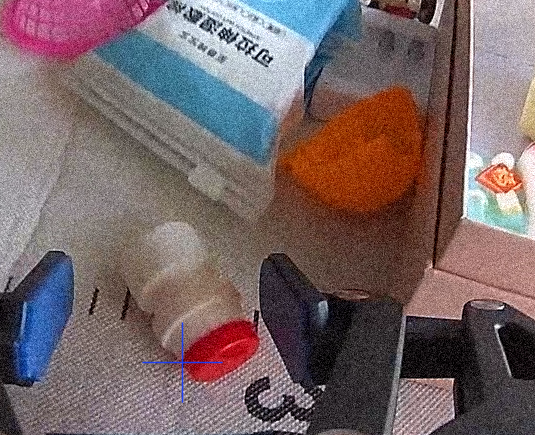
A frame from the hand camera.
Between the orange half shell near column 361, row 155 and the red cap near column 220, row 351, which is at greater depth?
the orange half shell
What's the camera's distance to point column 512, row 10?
28.0 cm
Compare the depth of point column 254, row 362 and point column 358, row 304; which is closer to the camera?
point column 358, row 304
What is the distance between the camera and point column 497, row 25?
28.7 cm
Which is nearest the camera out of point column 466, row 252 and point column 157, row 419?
point column 466, row 252
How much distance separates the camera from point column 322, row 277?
20.2 cm
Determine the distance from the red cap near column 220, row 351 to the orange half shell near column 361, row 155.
7.7 cm
